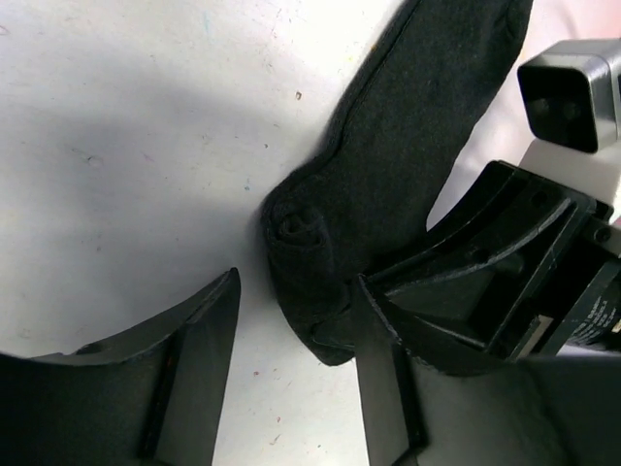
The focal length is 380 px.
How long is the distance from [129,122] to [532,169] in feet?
0.617

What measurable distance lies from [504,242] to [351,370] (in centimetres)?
12.4

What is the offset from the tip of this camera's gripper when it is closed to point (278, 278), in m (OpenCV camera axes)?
(-0.007, 0.000, 0.010)

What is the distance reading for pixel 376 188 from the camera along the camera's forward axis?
0.186 meters

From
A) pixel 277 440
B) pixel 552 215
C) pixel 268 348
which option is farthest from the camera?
pixel 277 440

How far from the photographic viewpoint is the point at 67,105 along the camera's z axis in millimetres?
98

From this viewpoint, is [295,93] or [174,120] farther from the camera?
[295,93]

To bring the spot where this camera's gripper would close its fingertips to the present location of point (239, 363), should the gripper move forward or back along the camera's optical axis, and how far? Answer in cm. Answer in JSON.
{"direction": "forward", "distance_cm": 2.1}

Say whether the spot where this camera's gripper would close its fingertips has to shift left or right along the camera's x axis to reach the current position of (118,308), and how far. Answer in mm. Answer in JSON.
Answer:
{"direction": "left", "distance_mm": 57}

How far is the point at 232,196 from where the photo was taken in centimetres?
13.8

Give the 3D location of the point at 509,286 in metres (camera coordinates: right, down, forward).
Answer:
(0.091, 0.023, 0.170)

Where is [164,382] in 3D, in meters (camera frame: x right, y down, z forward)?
(-0.028, 0.028, 0.073)

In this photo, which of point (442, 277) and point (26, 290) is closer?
point (26, 290)

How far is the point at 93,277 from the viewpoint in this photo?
4.59 inches

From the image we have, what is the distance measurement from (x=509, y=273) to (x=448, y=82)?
0.334ft

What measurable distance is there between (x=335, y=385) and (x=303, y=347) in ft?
0.167

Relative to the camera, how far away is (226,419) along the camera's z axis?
178 millimetres

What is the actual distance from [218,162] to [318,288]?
0.069m

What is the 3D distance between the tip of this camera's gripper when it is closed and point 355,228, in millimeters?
50

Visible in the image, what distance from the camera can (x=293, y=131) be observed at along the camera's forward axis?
146mm

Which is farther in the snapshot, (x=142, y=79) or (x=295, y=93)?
(x=295, y=93)

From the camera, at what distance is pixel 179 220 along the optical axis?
0.129m

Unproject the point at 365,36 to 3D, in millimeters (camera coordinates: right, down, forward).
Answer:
(23, -81, 153)

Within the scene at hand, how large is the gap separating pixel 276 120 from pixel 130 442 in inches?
4.31

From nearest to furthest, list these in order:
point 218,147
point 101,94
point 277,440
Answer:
point 101,94 → point 218,147 → point 277,440

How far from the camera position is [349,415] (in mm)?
255

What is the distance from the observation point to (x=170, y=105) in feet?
0.373
